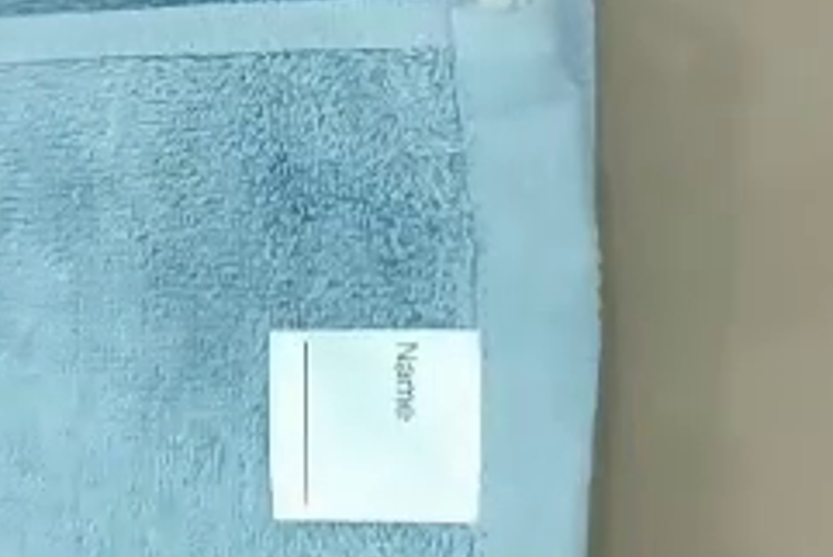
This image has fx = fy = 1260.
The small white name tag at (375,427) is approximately 3.5 cm in width.
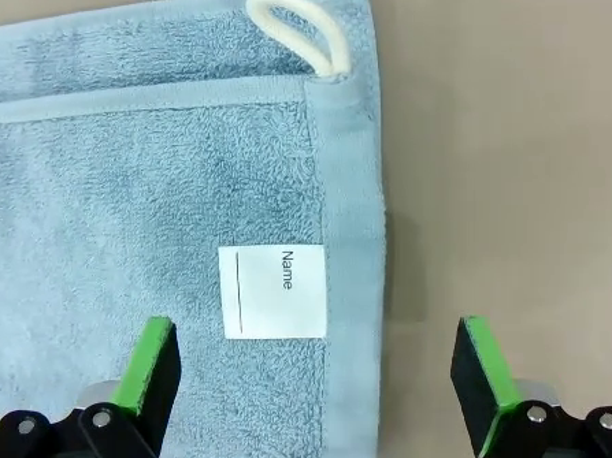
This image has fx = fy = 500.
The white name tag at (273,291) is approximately 3.6 cm in width.
